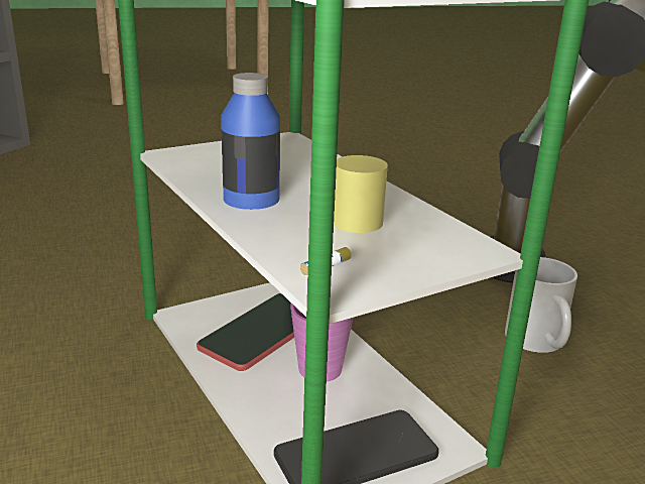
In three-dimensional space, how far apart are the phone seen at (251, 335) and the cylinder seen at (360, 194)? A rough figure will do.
It comes to 11 inches.

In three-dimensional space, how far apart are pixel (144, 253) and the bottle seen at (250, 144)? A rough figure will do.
It comes to 11 inches.

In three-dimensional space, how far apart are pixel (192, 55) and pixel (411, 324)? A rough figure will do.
It comes to 70 inches.

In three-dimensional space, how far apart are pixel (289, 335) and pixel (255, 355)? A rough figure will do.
It comes to 2 inches.

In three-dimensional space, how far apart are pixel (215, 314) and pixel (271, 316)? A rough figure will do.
It comes to 3 inches.

